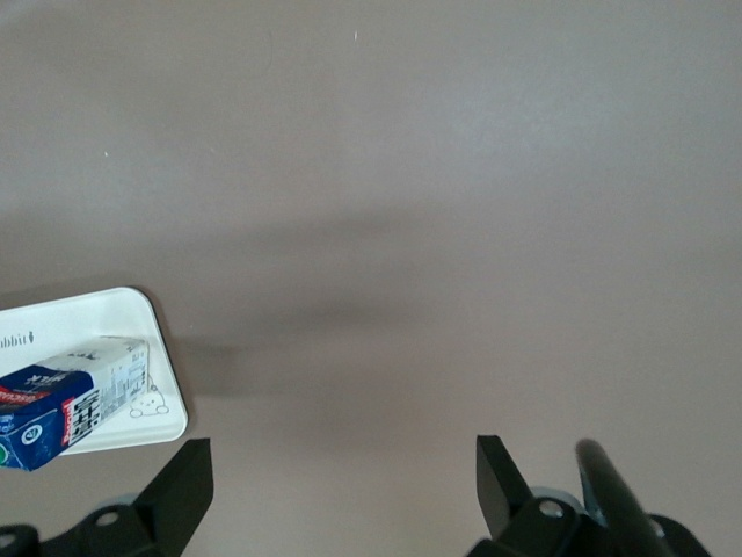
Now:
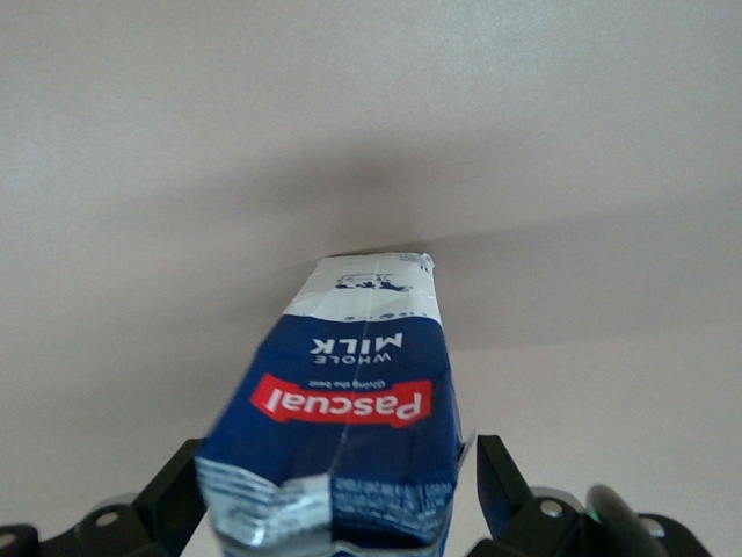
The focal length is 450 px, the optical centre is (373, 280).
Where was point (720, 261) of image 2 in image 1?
[718, 321]
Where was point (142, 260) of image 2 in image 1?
[382, 281]
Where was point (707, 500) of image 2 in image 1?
[705, 475]
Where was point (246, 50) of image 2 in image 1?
[477, 178]
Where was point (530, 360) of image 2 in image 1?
[604, 368]
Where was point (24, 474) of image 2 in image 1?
[250, 413]
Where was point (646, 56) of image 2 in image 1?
[684, 210]
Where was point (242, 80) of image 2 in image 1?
[471, 192]
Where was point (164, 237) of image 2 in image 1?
[400, 269]
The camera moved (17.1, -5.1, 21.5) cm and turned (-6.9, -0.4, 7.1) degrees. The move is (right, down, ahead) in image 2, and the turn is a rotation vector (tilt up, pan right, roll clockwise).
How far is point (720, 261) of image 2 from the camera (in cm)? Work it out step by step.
Match in image 1: (718, 321)
Lens distortion: small
With the camera's turn undone = (718, 321) rotated by (6.9, 0.4, -7.1) degrees = (723, 223)
Disparity in y = 223 − 261 = -38 px
Pixels from centre = 223 − 280 = -57 px
Depth = (focal length × move down − pixels from centre × move ahead) ÷ disparity = (450 × (-5.1) − (-57) × 21.5) ÷ (-38) = (-2295 − (-1225.5)) ÷ (-38) = -1069.5 ÷ (-38) = 28.1 cm
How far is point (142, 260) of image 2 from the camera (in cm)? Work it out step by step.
Match in image 1: (382, 281)
Lens distortion: small
With the camera's turn undone = (382, 281) rotated by (6.9, 0.4, -7.1) degrees = (382, 225)
Disparity in x = 382 − 142 = 240 px
Pixels from centre = 382 − 373 = 9 px
Depth = (focal length × move right − pixels from centre × move ahead) ÷ disparity = (450 × 17.1 − 9 × 21.5) ÷ 240 = (7695 − 193.5) ÷ 240 = 7501.5 ÷ 240 = 31.3 cm
